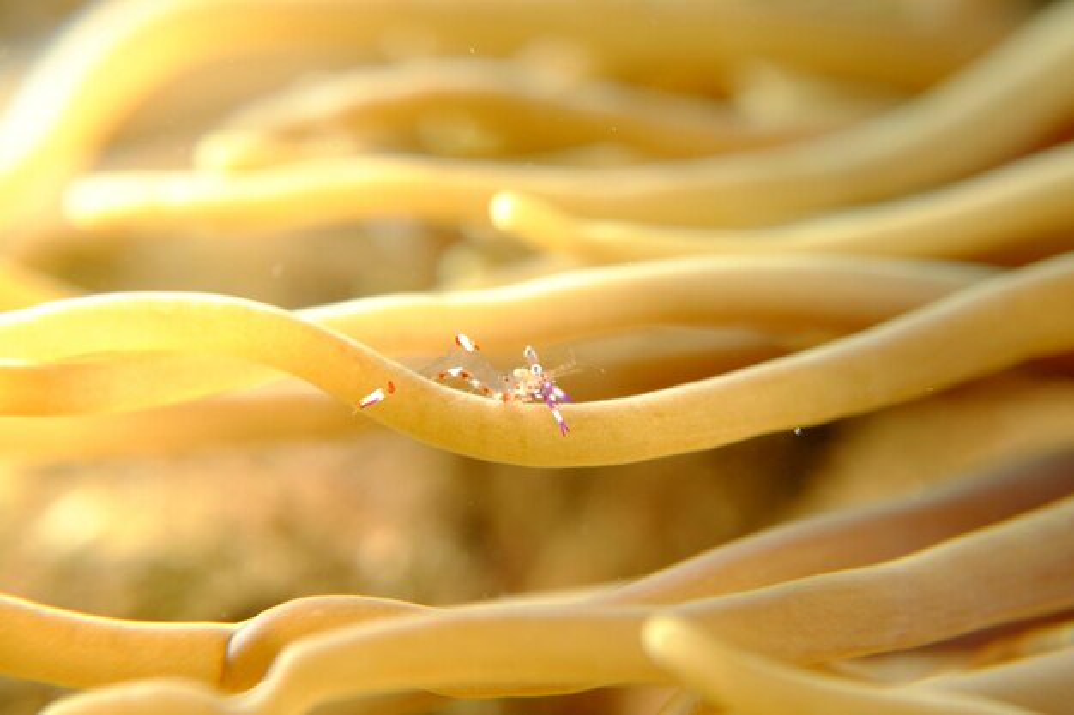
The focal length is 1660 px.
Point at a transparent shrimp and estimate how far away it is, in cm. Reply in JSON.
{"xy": [501, 383], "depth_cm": 17.5}
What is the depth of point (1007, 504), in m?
0.186
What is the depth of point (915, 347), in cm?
17.8
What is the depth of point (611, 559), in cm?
22.8
